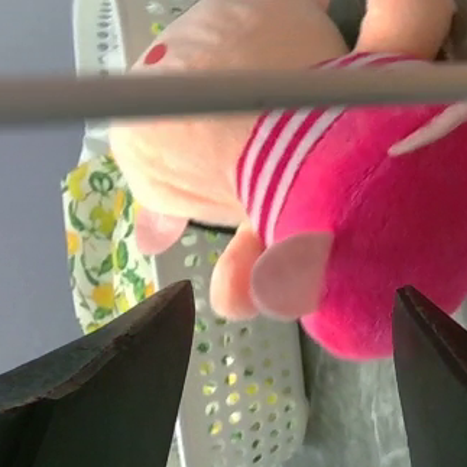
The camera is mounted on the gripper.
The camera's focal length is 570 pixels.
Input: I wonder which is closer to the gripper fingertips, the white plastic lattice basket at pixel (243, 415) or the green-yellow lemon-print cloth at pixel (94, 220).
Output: the white plastic lattice basket
